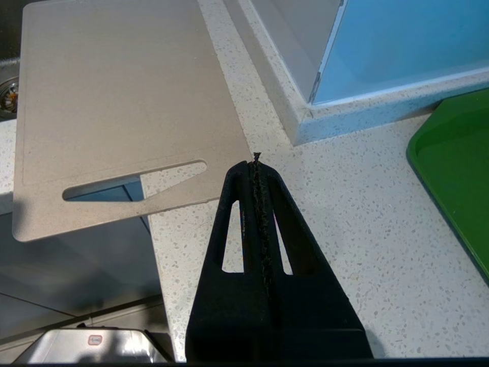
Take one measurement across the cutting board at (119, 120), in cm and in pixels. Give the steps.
True span ≈ 26.4 cm
Opposite edges: (17, 120), (238, 120)
Span in the image = 238 - 17 = 221 px
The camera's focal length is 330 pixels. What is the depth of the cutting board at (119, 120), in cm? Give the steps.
Depth = focal length · true span / span in the image = 330 · 26.4 / 221 = 39.4 cm
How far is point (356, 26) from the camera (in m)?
0.27
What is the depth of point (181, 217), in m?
0.33
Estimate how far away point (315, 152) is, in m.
0.37
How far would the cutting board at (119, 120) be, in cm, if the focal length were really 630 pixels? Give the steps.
Depth = focal length · true span / span in the image = 630 · 26.4 / 221 = 75.3 cm
